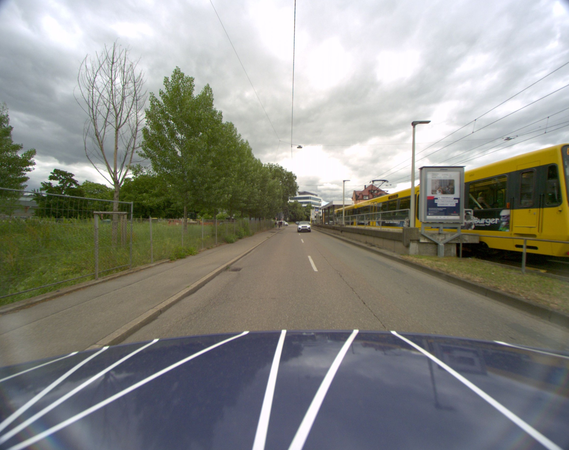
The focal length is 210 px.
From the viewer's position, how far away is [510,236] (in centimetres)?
664

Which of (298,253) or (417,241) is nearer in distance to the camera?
(417,241)

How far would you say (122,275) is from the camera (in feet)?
22.7

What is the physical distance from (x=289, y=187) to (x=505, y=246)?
5537 centimetres

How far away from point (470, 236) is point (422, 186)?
2.58 meters

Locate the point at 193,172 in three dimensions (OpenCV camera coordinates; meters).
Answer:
(-4.87, -2.80, 11.36)

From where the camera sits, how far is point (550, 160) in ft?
19.0

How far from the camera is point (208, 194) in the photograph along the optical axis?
12155 millimetres

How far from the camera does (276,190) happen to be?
117 feet

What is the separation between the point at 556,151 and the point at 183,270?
1140 cm

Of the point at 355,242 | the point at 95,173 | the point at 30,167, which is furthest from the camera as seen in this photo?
the point at 30,167

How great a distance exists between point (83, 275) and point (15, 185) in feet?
54.9

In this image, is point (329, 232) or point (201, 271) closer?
point (201, 271)

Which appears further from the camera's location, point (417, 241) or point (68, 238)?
point (68, 238)

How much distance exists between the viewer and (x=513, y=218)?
6.59 metres

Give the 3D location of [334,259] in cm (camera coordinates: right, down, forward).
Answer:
(209, 146, 897)

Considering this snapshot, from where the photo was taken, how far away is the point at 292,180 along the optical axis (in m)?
63.3

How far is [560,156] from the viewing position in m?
5.76

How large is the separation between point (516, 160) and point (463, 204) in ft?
5.85

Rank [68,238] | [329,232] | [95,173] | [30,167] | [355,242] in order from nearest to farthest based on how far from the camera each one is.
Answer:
[95,173], [68,238], [355,242], [30,167], [329,232]

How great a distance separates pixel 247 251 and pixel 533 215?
1109cm

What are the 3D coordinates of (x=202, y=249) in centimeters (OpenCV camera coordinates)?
(-426, 128, 1102)

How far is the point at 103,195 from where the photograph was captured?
6534 cm
